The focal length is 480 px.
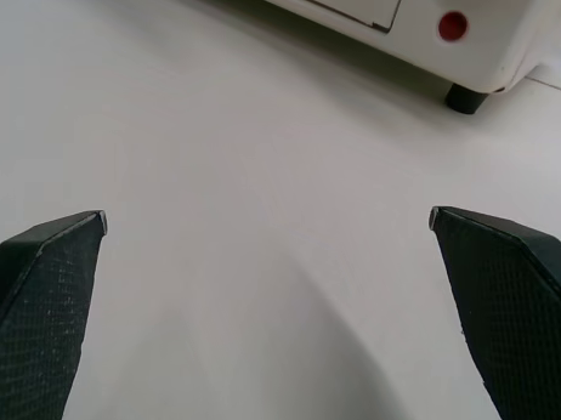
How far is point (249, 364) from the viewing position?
0.115 metres

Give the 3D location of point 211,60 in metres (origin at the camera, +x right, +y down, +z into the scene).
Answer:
(-0.034, -0.074, 0.234)

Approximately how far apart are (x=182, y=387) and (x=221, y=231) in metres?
0.052

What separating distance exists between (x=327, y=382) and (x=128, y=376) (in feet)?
0.150

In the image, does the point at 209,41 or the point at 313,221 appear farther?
the point at 209,41

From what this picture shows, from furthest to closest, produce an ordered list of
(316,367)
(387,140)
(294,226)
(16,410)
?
(387,140), (294,226), (316,367), (16,410)

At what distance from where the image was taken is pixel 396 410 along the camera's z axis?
11.1 cm

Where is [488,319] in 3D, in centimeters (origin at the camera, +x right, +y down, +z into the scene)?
(3.5, 1.9, 8.4)

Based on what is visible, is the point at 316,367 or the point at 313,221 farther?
the point at 313,221

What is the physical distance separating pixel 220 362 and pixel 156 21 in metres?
0.211

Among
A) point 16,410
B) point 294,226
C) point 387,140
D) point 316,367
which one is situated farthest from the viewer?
point 387,140

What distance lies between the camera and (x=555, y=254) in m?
0.072

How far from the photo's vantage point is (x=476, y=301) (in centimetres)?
8.8

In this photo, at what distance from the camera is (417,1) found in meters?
0.212

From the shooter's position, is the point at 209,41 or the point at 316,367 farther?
the point at 209,41

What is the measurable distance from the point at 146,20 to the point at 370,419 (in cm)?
23.4

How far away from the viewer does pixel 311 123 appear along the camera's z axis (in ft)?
0.680

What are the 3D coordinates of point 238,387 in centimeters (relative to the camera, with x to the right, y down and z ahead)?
(-1.0, 4.0, 11.0)

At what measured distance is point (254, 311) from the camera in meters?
0.127

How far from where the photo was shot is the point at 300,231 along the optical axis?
15.3 centimetres

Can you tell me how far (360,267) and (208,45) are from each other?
157mm

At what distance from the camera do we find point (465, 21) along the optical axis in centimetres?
21.0

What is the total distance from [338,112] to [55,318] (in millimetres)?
170
